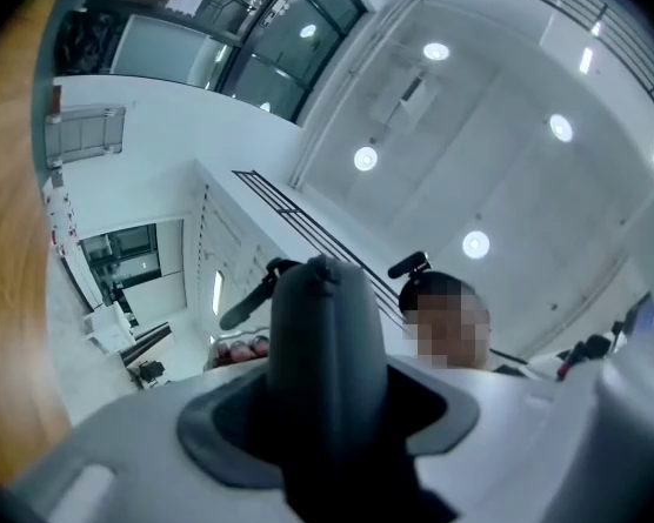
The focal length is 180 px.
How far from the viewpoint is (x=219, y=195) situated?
2.107 metres

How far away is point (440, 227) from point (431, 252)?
0.593 metres

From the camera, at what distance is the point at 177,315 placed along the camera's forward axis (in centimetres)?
407.1

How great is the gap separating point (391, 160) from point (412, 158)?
0.474 metres

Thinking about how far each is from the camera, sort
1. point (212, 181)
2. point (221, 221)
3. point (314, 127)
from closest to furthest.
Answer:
point (212, 181), point (221, 221), point (314, 127)

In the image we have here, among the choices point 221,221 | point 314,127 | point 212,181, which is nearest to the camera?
point 212,181

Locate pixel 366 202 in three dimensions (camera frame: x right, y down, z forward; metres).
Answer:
(0.944, -1.417, 4.117)

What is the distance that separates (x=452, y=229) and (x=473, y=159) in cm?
162.2

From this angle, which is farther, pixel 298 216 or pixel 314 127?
pixel 314 127

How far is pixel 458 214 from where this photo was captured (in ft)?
10.743

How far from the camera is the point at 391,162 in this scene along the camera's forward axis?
364.3 centimetres

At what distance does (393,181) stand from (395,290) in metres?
2.542

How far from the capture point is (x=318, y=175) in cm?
433.8

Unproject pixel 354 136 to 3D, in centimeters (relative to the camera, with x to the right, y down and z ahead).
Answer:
(65.1, -292.9, 368.2)

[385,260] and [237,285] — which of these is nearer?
[237,285]

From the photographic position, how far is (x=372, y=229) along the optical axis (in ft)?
13.703

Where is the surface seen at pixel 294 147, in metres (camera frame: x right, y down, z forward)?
(-0.718, -2.592, 3.614)

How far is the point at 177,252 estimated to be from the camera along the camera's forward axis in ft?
10.738

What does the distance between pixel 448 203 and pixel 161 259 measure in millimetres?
6359

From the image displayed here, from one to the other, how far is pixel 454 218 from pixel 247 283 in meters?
4.237

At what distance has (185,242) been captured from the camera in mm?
3142

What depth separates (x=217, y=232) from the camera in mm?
2771

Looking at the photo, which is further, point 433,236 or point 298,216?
point 433,236
